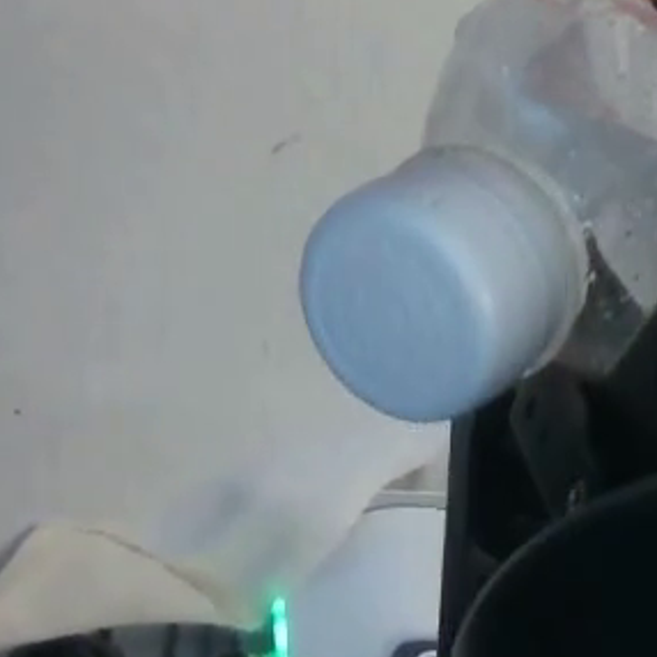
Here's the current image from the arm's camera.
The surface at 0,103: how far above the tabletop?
Its height is 0.0cm.
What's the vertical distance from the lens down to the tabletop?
The camera is at 55.4cm.
